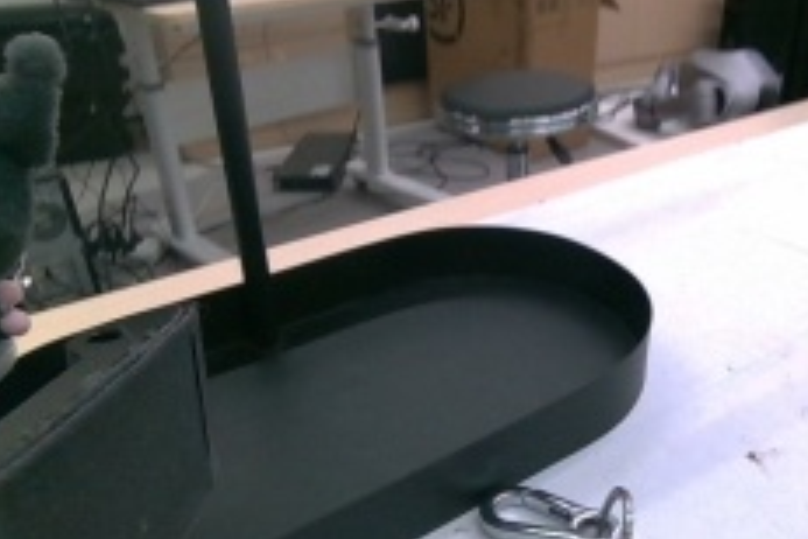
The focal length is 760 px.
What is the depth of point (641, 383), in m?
0.320
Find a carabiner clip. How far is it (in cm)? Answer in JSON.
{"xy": [592, 530], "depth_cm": 25.3}
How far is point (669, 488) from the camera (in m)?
0.275
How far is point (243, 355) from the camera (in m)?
0.348
